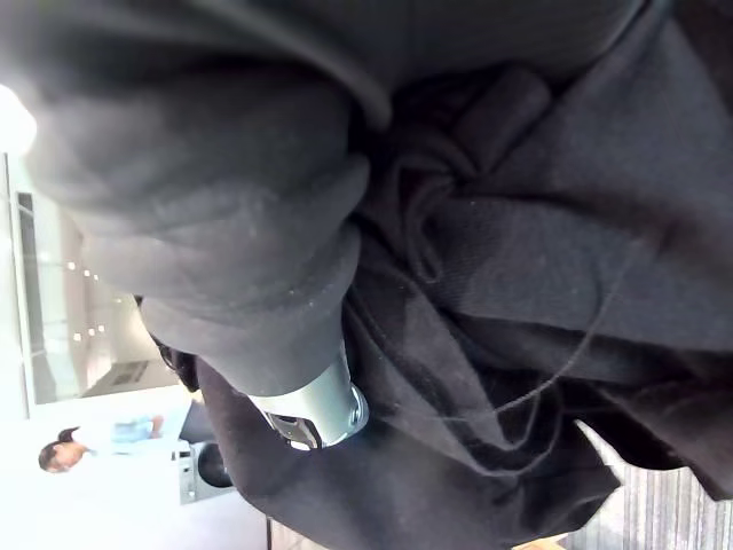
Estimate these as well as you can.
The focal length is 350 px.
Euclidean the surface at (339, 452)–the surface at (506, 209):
9.1 centimetres
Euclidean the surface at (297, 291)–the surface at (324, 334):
1.5 centimetres
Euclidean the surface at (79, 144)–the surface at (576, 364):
10.5 centimetres
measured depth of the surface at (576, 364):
8.5 centimetres
